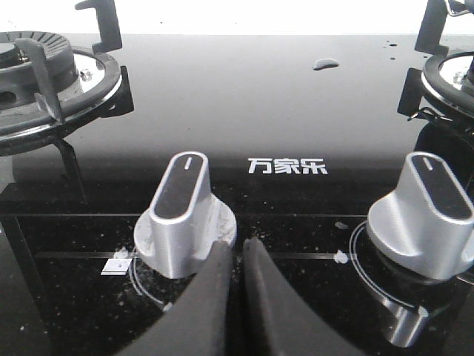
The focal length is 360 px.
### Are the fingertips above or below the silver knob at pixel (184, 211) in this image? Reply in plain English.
The fingertips appear below the silver knob at pixel (184, 211) in the image.

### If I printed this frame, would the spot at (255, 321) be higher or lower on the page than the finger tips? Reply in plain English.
In the frame, the spot at (255, 321) appears lower than the finger tips.

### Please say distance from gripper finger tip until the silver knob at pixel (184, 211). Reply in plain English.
Straight-line range from the fingertips to the silver knob at pixel (184, 211): 1.1 inches.

